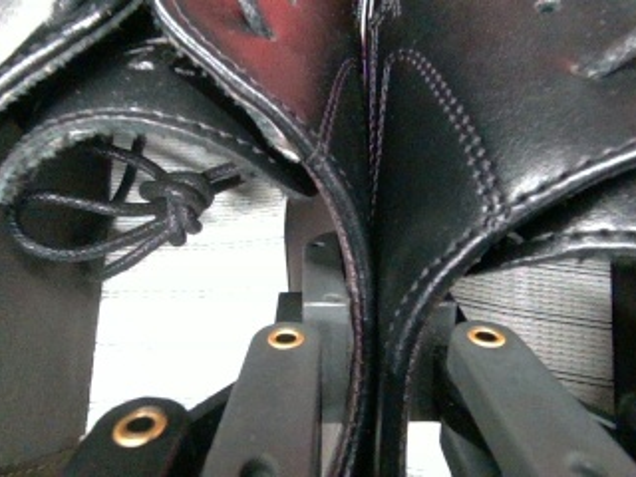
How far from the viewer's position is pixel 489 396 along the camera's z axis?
0.061 m

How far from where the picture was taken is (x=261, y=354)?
7.0 centimetres

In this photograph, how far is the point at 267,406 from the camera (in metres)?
0.058

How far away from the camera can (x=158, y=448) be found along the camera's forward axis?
0.177 feet

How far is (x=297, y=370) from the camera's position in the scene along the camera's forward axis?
6.6cm

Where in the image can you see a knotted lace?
(165, 203)

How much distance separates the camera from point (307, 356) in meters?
0.069
